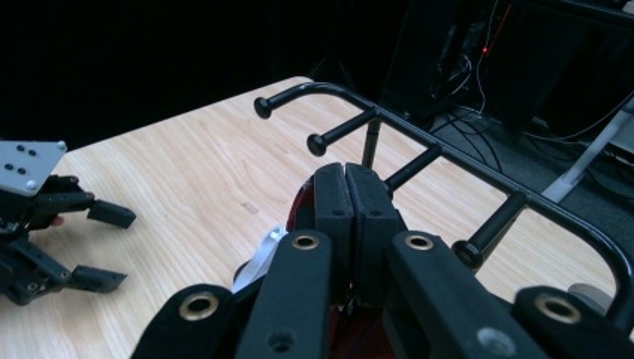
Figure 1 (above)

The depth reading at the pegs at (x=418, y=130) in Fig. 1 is 18 centimetres.
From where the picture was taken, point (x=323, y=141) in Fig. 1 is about 17 centimetres away.
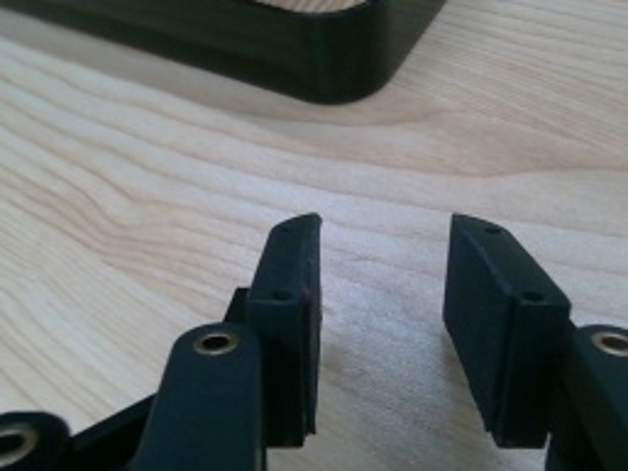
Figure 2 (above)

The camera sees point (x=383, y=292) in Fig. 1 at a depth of 8 centimetres.
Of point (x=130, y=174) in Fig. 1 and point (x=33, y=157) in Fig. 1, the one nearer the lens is point (x=33, y=157) in Fig. 1.
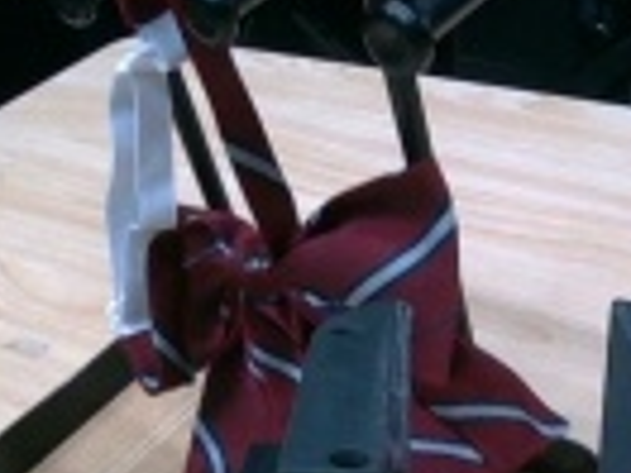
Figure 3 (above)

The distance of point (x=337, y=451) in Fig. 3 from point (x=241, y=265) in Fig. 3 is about 23 centimetres.
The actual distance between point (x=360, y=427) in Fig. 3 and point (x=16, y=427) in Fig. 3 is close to 32 centimetres.
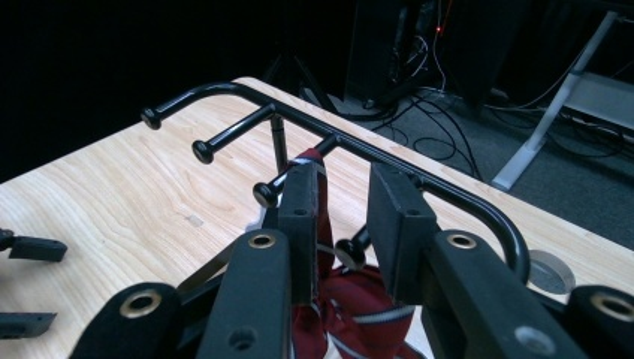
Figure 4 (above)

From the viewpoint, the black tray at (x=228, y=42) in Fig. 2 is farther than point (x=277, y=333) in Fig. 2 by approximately 8 centimetres.
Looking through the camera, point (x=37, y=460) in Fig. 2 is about 6 centimetres away.
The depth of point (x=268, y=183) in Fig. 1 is 41 centimetres.
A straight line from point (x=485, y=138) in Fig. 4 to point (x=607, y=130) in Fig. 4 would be 61 centimetres long.
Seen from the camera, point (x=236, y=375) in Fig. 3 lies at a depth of 33 centimetres.
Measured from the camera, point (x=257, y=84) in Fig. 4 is 60 centimetres away.
